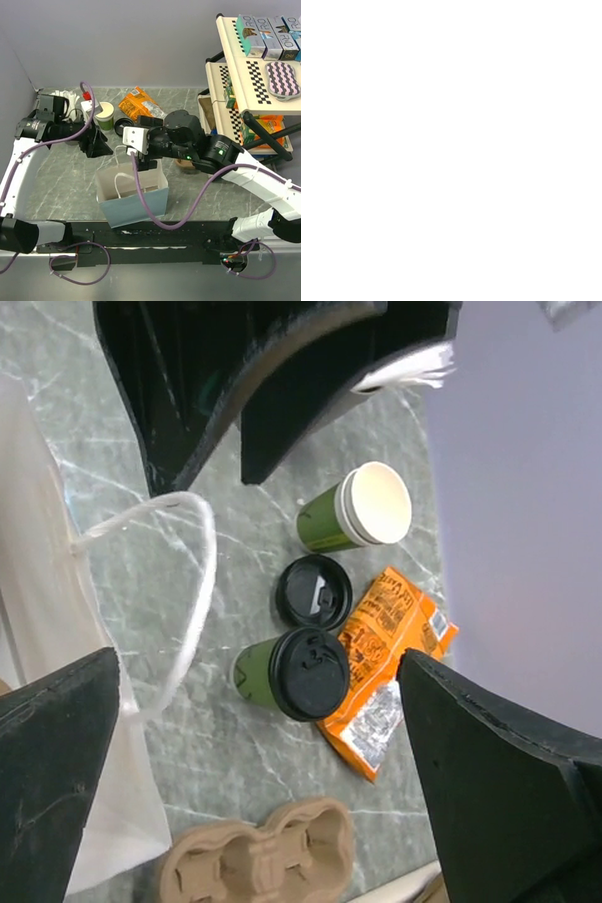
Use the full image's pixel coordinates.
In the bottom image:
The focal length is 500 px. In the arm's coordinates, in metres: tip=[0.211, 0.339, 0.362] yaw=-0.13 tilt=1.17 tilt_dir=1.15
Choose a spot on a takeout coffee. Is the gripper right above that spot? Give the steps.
Takeout coffee: pixel (299, 670)
Where the gripper would land: (50, 685)
Offset right in the picture ≈ 0.190 m
Offset up in the picture ≈ 0.017 m
Picture right, in the arm's axes = (cos(yaw), sin(yaw)) = (cos(-0.13), sin(-0.13)) = (0.992, -0.130)
Picture up, in the arm's axes = (-sin(yaw), cos(yaw)) = (0.130, 0.992)
Move = offset right · picture right + offset up · picture up = 0.190 · (0.992, -0.130) + 0.017 · (0.130, 0.992) = (0.191, -0.008) m
Target = tip + move = (0.211, 0.339) + (0.191, -0.008) = (0.402, 0.331) m
Distance to move = √(0.191² + (-0.008)²) = 0.191 m
Lined up (within 0.02 m)? 0.191 ≥ 0.02, so no
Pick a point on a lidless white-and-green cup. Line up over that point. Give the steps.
Lidless white-and-green cup: pixel (361, 508)
Where the gripper would land: (50, 685)
Offset right in the picture ≈ 0.260 m
Offset up in the picture ≈ 0.185 m
Picture right, in the arm's axes = (cos(yaw), sin(yaw)) = (cos(-0.13), sin(-0.13)) = (0.992, -0.130)
Picture up, in the arm's axes = (-sin(yaw), cos(yaw)) = (0.130, 0.992)
Move = offset right · picture right + offset up · picture up = 0.260 · (0.992, -0.130) + 0.185 · (0.130, 0.992) = (0.282, 0.150) m
Target = tip + move = (0.211, 0.339) + (0.282, 0.150) = (0.493, 0.489) m
Distance to move = √(0.282² + 0.150²) = 0.319 m
Already lined up (within 0.02 m)? 0.319 ≥ 0.02, so no
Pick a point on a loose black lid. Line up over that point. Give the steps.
Loose black lid: pixel (314, 593)
Where the gripper would land: (50, 685)
Offset right in the picture ≈ 0.277 m
Offset up in the picture ≈ 0.115 m
Picture right, in the arm's axes = (cos(yaw), sin(yaw)) = (cos(-0.13), sin(-0.13)) = (0.992, -0.130)
Picture up, in the arm's axes = (-sin(yaw), cos(yaw)) = (0.130, 0.992)
Move = offset right · picture right + offset up · picture up = 0.277 · (0.992, -0.130) + 0.115 · (0.130, 0.992) = (0.290, 0.078) m
Target = tip + move = (0.211, 0.339) + (0.290, 0.078) = (0.501, 0.417) m
Distance to move = √(0.290² + 0.078²) = 0.300 m
Already lined up (within 0.02 m)? 0.300 ≥ 0.02, so no
